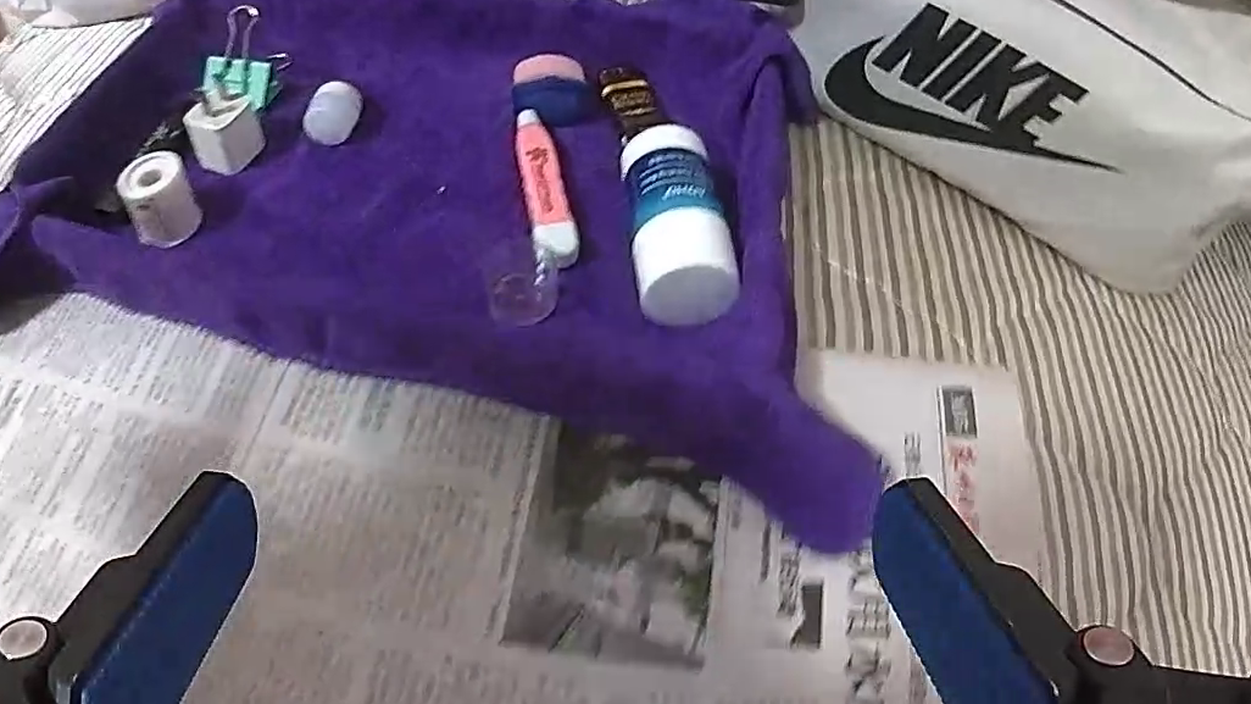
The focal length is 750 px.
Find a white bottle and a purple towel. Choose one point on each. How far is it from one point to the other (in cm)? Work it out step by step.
White bottle: pixel (682, 239), depth ≈ 25.7 cm
Purple towel: pixel (343, 256), depth ≈ 29.1 cm
Gap in the image plane ≈ 12.9 cm
Depth gap = 29.1 − 25.7 = 3.4 cm
Distance = √(gap in the image plane² + depth gap²) = √(12.9² + 3.4²) = 13.3 cm
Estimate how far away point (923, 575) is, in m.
0.089
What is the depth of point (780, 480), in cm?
22.0
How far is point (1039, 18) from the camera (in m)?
0.259
